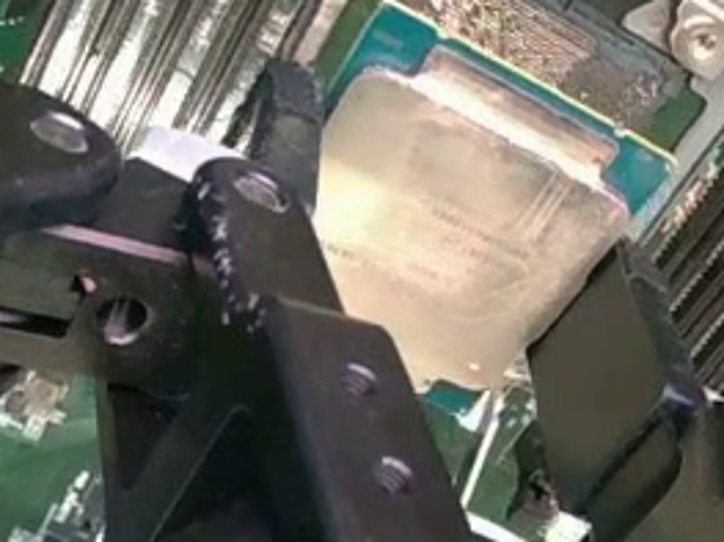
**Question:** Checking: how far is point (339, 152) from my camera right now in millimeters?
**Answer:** about 137 millimeters

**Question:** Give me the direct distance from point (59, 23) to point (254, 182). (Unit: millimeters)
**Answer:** about 91 millimeters

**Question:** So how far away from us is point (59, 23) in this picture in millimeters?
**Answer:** about 187 millimeters

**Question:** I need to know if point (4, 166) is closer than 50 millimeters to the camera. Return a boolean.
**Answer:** false

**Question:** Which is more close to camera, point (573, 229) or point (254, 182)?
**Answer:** point (254, 182)

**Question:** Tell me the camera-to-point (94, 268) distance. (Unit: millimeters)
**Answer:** about 101 millimeters

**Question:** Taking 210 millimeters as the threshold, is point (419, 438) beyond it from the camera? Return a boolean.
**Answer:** false

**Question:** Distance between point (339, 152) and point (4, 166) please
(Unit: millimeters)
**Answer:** about 51 millimeters

